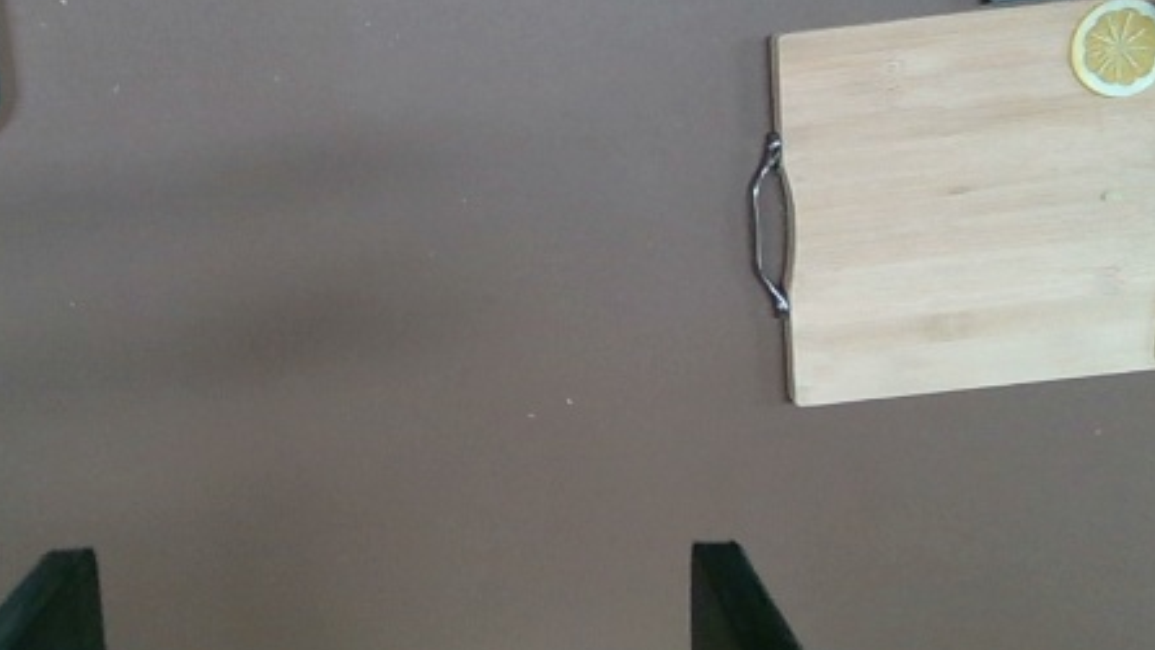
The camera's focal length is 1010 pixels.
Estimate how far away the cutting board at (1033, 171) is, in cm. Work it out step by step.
Real span ~ 23.6 cm
Edge pixels: (1018, 6), (1053, 380)
Span in pixels = sqrt((1053 - 1018)**2 + (380 - 6)**2) = 376 px
Depth = focal length * real span / span in pixels = 1010 * 23.6 / 376 = 63.4 cm
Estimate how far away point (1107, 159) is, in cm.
60.1
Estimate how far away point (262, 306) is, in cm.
63.2
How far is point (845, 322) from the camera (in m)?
0.622
